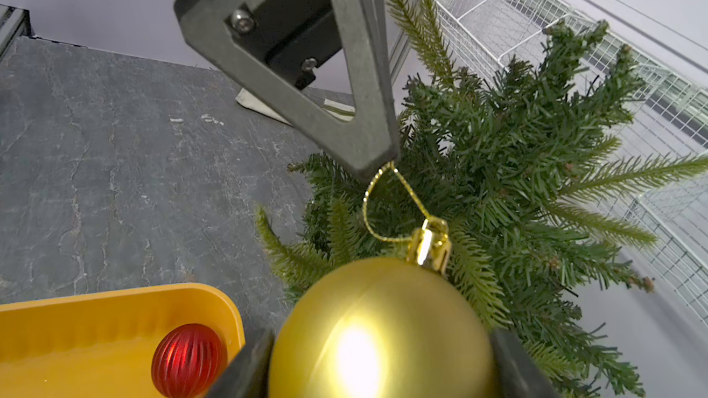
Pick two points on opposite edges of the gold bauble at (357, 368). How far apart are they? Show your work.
Actual size ~ 4.6 cm
Endpoints: (270, 368), (495, 368)
Size in pixels = 495 - 270 = 225 px
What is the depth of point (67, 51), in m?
0.599
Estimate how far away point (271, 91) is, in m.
0.109
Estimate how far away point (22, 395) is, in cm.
29.5
